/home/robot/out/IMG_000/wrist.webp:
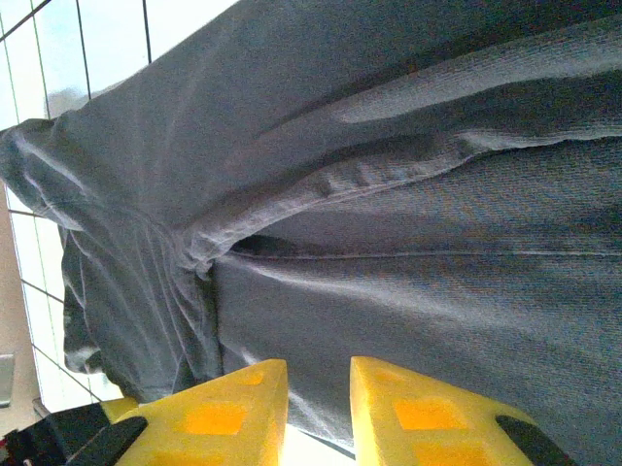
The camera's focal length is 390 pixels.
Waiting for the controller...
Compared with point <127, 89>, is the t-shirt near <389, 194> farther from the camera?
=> no
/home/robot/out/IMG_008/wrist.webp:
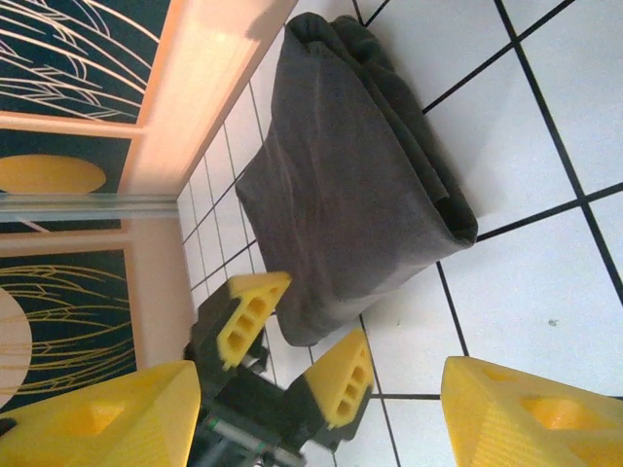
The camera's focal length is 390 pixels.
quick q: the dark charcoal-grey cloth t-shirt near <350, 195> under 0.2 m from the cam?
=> no
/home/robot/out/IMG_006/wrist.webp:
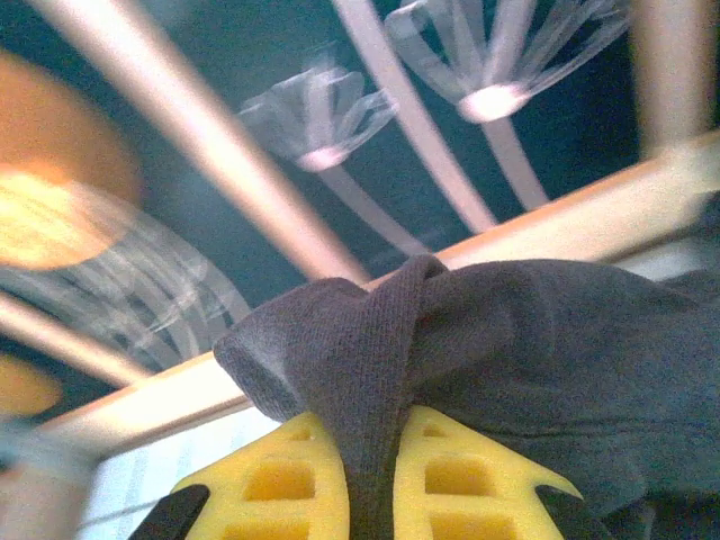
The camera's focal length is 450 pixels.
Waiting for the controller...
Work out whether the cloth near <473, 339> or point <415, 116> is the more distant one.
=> point <415, 116>
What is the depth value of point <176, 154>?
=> 0.374 m
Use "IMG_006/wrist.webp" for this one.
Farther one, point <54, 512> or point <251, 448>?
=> point <54, 512>
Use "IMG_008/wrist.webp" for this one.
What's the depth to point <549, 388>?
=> 0.071 m
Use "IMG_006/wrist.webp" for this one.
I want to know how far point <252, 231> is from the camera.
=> 0.441 m
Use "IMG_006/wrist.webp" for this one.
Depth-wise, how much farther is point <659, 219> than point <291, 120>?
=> 0.099 m
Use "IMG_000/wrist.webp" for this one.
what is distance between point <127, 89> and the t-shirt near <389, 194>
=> 0.210 m
